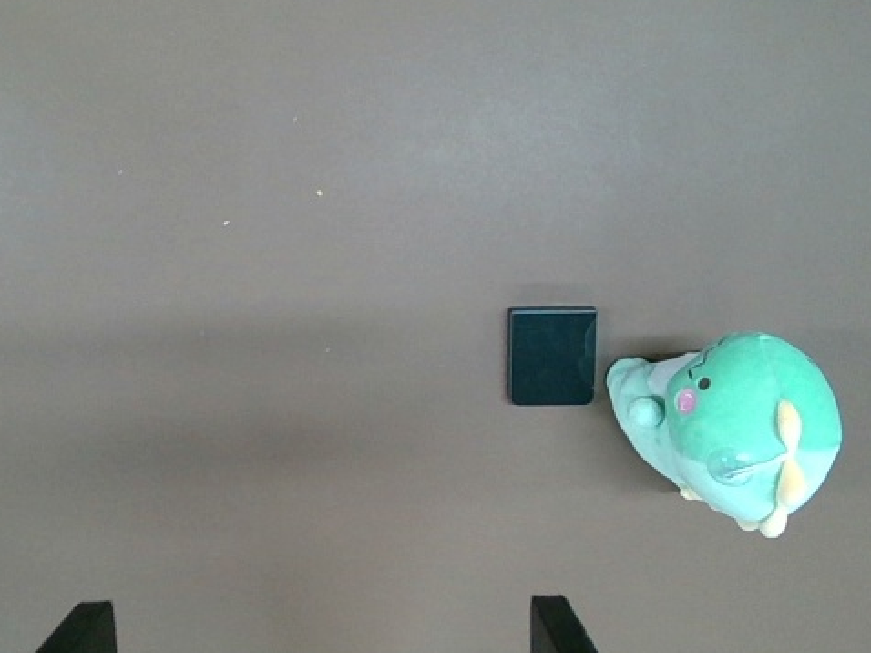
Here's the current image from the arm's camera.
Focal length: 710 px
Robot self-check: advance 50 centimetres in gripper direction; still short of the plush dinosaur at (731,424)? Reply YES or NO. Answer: NO
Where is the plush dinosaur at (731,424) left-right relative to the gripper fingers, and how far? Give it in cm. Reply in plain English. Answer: Around 23.7 centimetres to the right.
